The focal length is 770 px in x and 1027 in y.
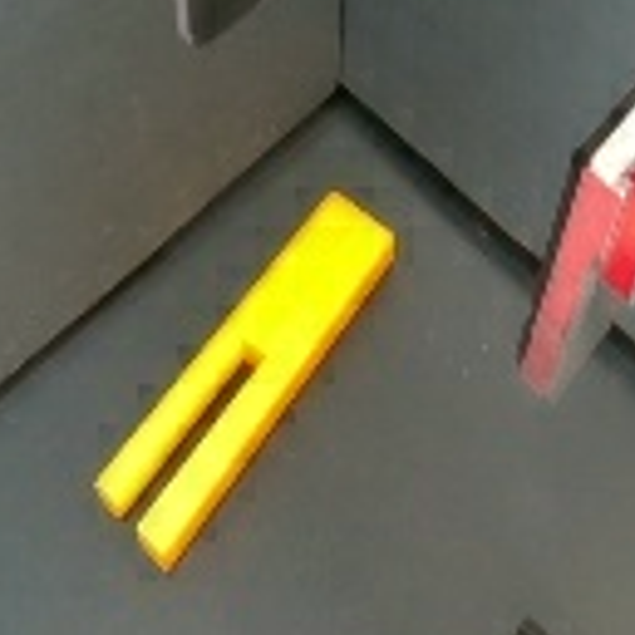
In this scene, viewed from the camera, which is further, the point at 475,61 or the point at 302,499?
the point at 475,61

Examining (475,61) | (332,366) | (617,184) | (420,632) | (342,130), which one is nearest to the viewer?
(617,184)

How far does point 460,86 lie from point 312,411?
14.3 centimetres

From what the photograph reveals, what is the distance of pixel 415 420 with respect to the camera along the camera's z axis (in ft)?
1.077

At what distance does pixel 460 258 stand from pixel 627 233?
0.258 m

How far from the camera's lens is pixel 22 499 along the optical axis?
0.313 m

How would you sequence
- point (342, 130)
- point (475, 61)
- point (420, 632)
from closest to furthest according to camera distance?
point (420, 632) < point (475, 61) < point (342, 130)

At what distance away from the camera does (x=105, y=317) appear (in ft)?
1.161

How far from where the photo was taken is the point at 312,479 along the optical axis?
12.45 inches

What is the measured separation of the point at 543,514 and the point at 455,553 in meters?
0.039

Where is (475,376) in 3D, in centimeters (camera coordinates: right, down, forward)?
(6.9, 1.9, 33.8)

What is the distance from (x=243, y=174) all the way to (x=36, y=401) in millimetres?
131

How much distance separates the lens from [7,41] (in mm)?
324

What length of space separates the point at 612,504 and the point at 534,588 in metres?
0.045

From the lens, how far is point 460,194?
38.7cm

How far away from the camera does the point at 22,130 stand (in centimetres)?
32.9

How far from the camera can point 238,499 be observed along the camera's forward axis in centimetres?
31.2

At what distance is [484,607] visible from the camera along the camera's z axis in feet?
0.954

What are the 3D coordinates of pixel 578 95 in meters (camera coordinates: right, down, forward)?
(0.118, -0.075, 0.347)

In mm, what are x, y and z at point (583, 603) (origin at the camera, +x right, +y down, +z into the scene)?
(101, 81, 291)

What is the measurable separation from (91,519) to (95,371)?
54 mm

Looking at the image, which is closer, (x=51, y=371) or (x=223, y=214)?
(x=51, y=371)
